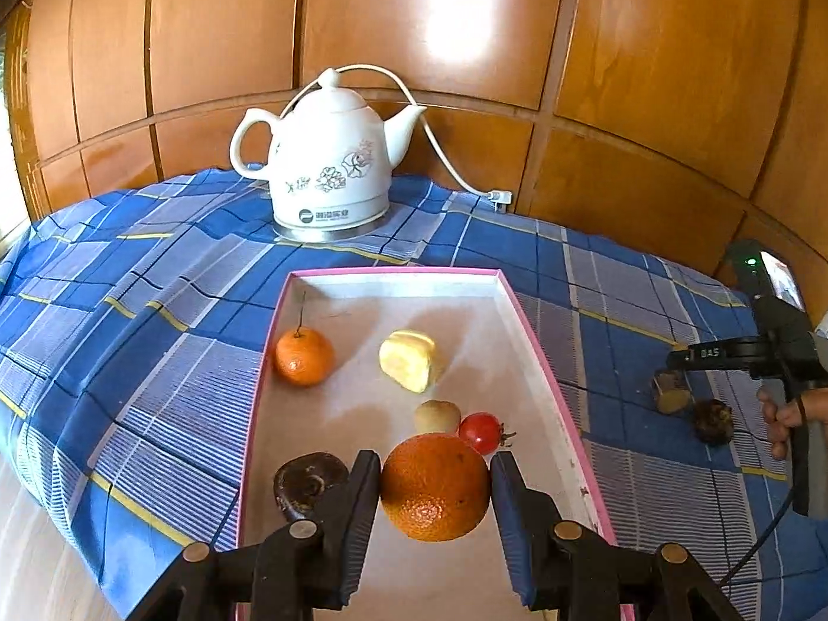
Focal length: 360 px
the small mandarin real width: 4.2 centimeters
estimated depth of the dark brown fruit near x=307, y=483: 17.1 centimeters
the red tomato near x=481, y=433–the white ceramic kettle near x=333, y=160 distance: 30.9 centimeters
